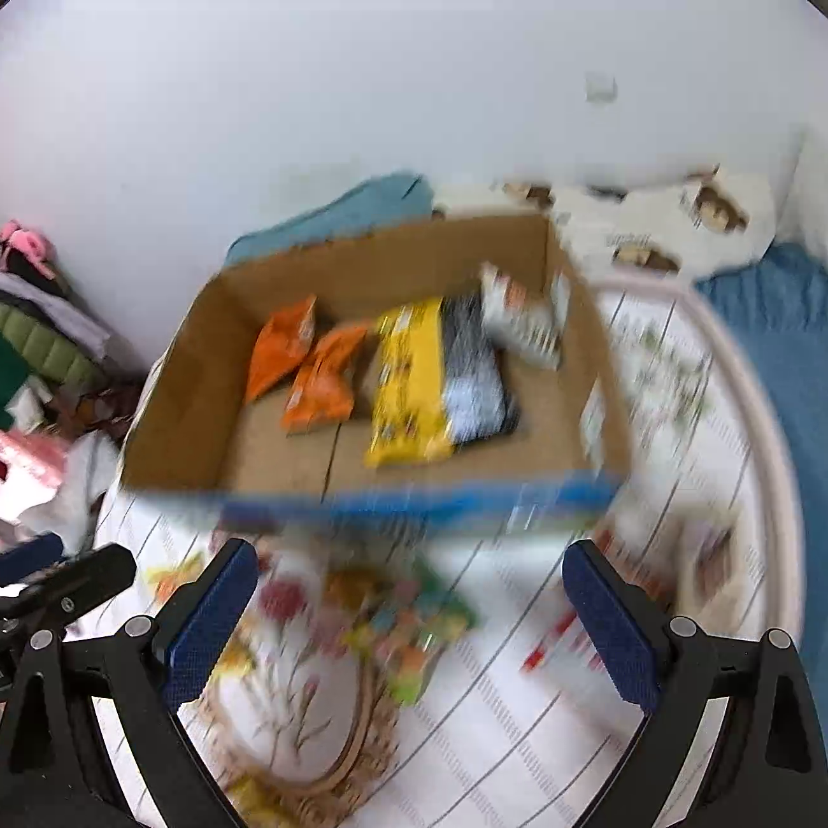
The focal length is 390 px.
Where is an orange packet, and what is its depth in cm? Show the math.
Position in the image: (285, 337)
Opposite edges: (245, 397), (315, 298)
Apparent size = sqrt((315 - 245)**2 + (397 - 298)**2) = 121 px
True size ~ 13.7 cm
Depth = focal length * true size / apparent size = 390 * 13.7 / 121 = 44.2 cm
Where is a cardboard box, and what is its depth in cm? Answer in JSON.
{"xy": [193, 441], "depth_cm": 35.1}
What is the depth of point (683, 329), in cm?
36.8
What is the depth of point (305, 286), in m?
0.413
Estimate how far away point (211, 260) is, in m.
1.390
